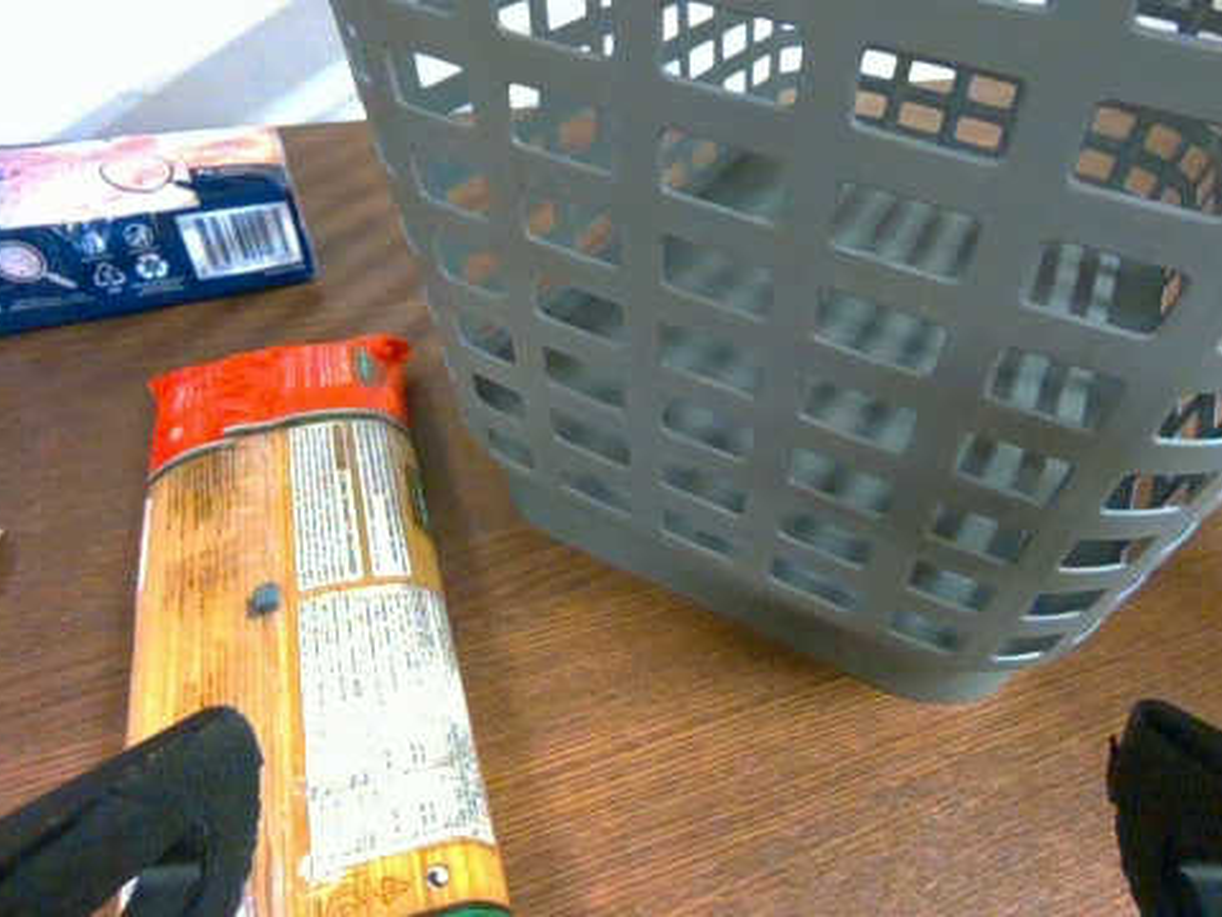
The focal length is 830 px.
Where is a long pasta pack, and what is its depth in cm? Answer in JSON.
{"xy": [306, 666], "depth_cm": 22.3}
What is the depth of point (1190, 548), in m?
0.326
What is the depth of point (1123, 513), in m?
0.171
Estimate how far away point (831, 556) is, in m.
0.225
